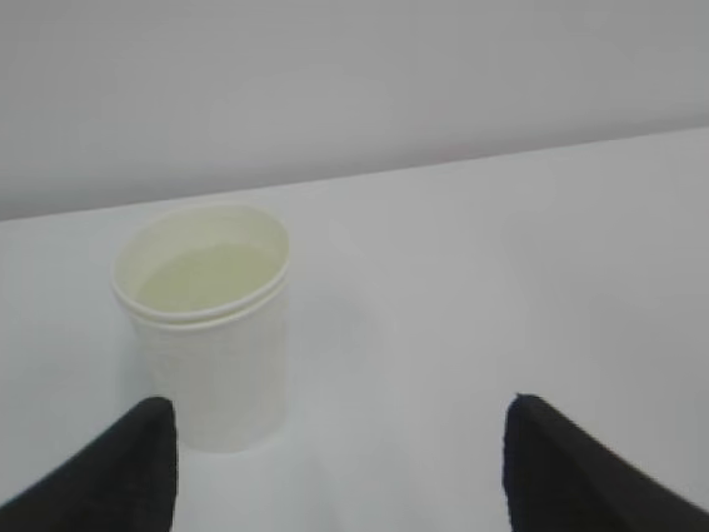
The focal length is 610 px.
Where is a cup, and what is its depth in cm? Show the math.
Position in the image: (199, 278)
Opposite edges: (200, 207), (200, 448)
Apparent size = 448 − 207 = 241 px
Physical size ≈ 10.2 cm
Distance from the camera = focal length × physical size / apparent size = 610 × 10.2 / 241 = 25.8 cm
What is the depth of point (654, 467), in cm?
25.2
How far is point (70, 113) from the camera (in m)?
0.41
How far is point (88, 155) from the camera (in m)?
0.44
